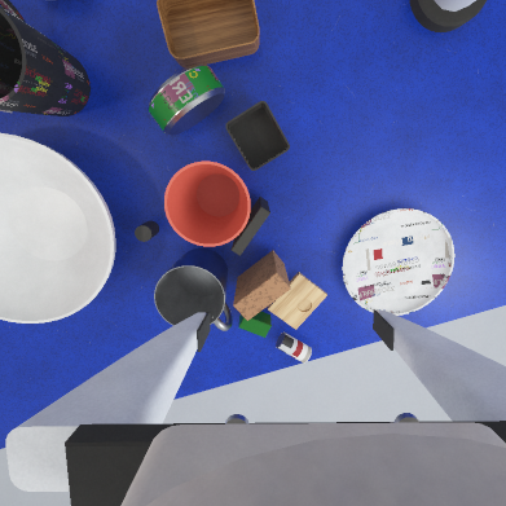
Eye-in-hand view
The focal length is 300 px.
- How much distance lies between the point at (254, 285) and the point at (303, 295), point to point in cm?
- 11.1 cm
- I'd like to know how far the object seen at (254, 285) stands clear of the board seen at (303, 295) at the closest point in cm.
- 2.5 cm
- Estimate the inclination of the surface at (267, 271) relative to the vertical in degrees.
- 1°
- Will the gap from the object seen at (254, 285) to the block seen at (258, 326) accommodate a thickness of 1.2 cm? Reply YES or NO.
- YES
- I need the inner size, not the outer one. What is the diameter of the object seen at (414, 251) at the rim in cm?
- 15.8 cm
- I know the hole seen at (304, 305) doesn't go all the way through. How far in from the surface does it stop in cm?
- 0.5 cm
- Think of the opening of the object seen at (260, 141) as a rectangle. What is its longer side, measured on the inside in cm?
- 6.1 cm
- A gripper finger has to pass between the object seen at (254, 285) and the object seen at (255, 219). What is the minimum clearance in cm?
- 4.3 cm
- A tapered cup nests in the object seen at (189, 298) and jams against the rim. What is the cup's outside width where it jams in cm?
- 8.1 cm
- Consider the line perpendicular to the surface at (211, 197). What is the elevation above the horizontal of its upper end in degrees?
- 90°
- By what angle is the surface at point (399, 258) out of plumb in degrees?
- 90°
